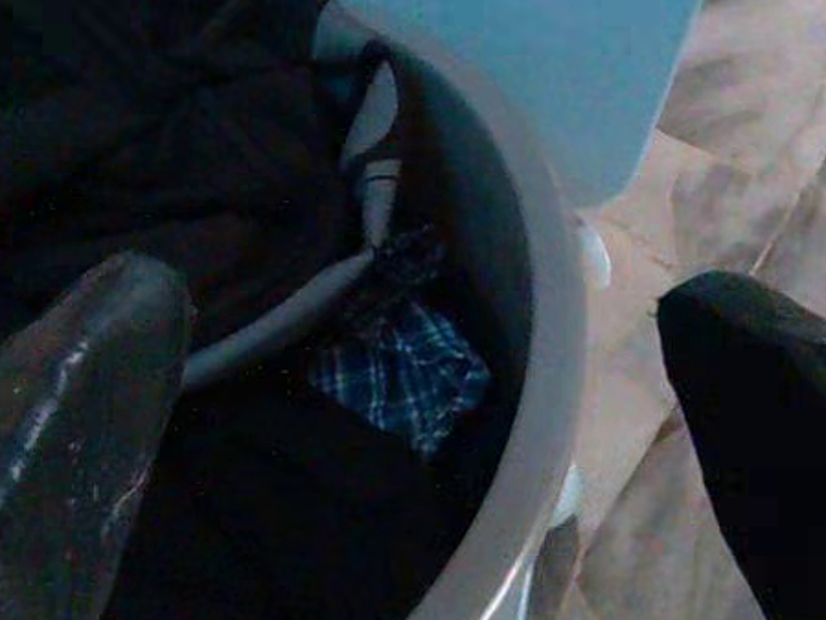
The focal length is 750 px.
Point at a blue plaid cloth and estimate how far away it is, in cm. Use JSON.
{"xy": [409, 372], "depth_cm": 26.4}
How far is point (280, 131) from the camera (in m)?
0.26
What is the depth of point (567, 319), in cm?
18.8
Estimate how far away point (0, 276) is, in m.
0.24
